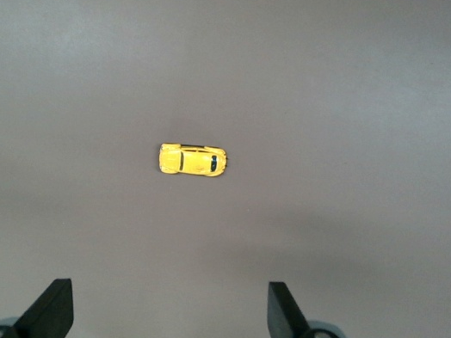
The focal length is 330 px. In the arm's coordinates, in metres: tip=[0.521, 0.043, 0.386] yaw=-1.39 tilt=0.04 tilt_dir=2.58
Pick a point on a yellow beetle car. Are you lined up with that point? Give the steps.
Yellow beetle car: at (205, 161)
Going straight down, the gripper lands at: (191, 172)
Error right in the picture ≈ 0.020 m
Error up in the picture ≈ 0.018 m
Picture right, in the arm's axes = (cos(yaw), sin(yaw)) = (cos(-1.39), sin(-1.39)) = (0.180, -0.984)
Picture up, in the arm's axes = (-sin(yaw), cos(yaw)) = (0.984, 0.180)
Move = error right · picture right + error up · picture up = 0.020 · (0.180, -0.984) + 0.018 · (0.984, 0.180) = (0.021, -0.016) m
Target = tip + move = (0.521, 0.043) + (0.021, -0.016) = (0.542, 0.027) m
Distance to move = √(0.021² + (-0.016)²) = 0.026 m
Lined up (within 0.02 m)? 0.026 ≥ 0.02, so no
